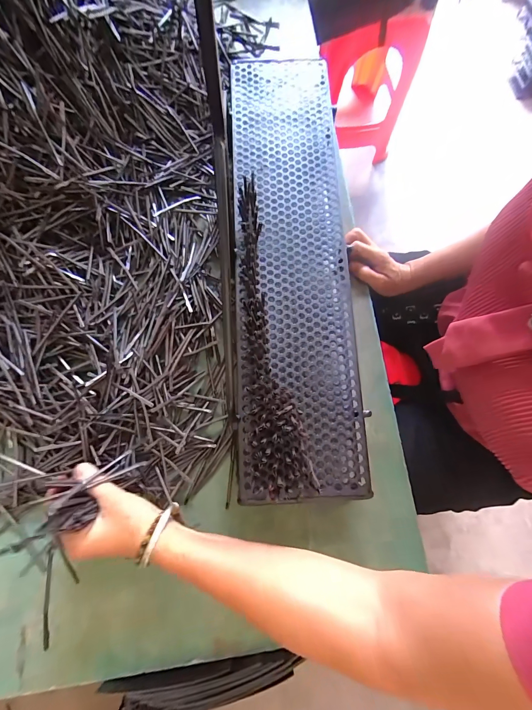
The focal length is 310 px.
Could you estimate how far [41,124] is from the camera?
1.261ft

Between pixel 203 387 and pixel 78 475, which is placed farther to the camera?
pixel 203 387

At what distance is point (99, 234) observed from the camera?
17.34 inches

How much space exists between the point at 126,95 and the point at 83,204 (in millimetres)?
192

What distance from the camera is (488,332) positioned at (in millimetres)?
282

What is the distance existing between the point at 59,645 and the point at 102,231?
0.513 metres

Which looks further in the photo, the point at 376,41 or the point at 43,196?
the point at 376,41

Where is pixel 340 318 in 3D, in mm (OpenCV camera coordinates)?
(89, -44, 371)

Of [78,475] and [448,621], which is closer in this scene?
[448,621]

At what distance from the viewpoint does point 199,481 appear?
394 mm

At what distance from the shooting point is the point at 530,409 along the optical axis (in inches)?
9.74

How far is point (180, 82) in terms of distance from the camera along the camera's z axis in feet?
1.623

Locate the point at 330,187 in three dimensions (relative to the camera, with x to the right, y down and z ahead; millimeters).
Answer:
(86, -223, 412)

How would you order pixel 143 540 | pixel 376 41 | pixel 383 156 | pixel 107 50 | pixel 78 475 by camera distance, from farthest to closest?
1. pixel 383 156
2. pixel 376 41
3. pixel 107 50
4. pixel 78 475
5. pixel 143 540

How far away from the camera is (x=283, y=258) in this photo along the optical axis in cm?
38.9

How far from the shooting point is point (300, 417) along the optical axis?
13.63 inches

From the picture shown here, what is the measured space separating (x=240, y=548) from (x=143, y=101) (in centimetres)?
62.0

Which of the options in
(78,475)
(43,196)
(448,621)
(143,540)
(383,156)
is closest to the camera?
(448,621)

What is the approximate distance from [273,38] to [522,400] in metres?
0.765

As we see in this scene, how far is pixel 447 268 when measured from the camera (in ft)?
1.539

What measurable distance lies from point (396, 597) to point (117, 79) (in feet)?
2.360

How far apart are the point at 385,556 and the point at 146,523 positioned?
0.281 m

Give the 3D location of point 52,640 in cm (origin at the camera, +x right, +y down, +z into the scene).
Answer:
(-24.4, 32.7, 35.4)
